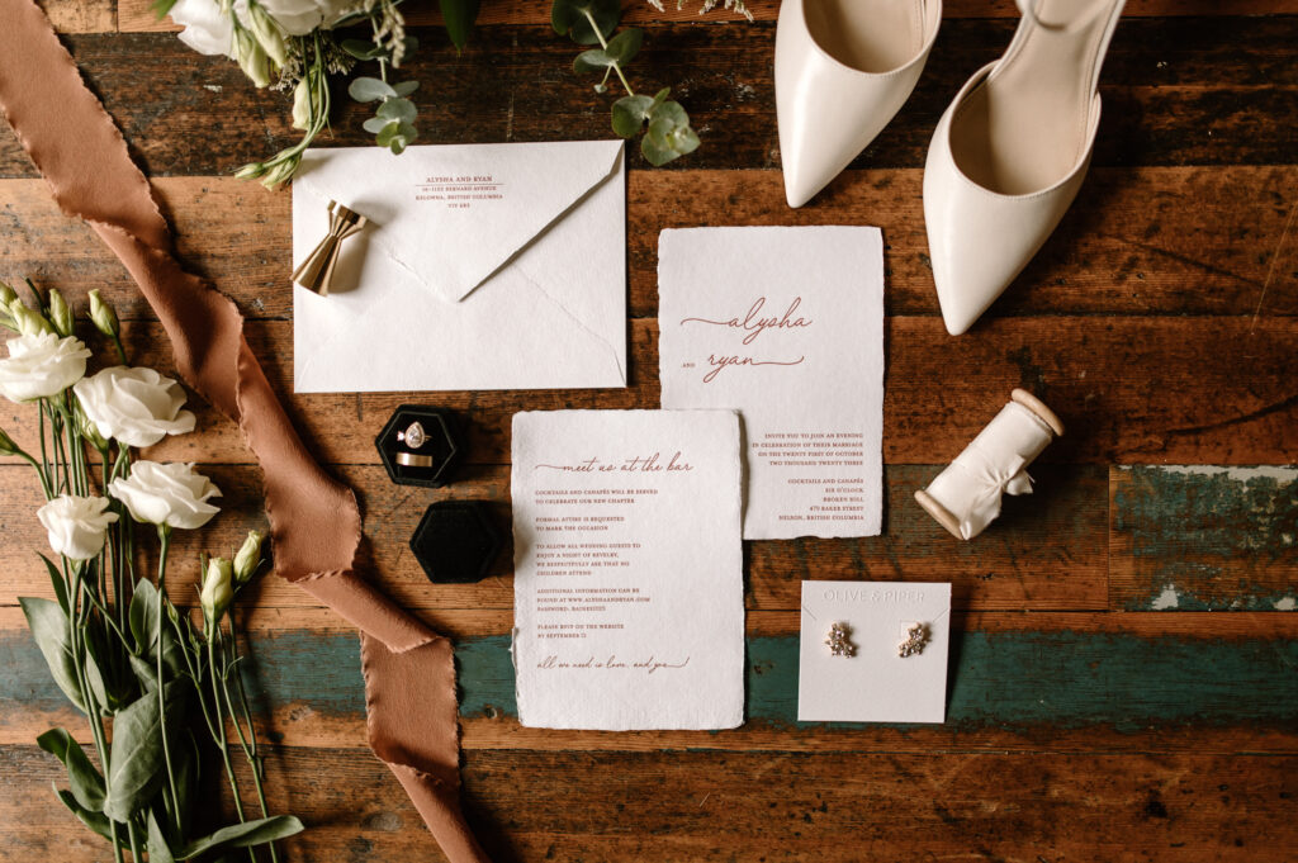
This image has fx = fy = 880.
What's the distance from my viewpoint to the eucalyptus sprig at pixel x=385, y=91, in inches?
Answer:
~18.0 inches.
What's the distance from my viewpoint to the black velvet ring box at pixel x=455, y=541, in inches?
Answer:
~19.0 inches.
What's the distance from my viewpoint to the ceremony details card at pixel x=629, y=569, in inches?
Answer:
~19.6 inches.
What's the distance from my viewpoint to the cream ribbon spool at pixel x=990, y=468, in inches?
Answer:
~18.4 inches.
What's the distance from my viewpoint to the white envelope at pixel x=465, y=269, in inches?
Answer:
~19.2 inches.
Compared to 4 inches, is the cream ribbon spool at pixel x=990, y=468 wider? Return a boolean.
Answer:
False
